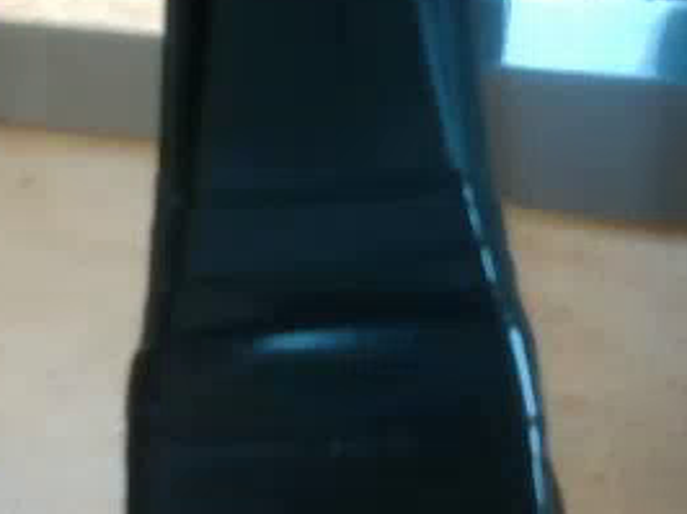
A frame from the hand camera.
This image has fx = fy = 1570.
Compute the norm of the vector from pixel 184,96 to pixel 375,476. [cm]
I'd say 3.0cm.
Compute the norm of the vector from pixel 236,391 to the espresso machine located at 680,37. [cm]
I'd say 14.2cm.
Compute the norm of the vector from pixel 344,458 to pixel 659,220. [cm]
I'd say 18.6cm.
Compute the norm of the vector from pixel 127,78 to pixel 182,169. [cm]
I'd say 14.3cm.
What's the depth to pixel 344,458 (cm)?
9.3cm, roughly.
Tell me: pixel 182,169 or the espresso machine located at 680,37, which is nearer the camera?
Looks like pixel 182,169.
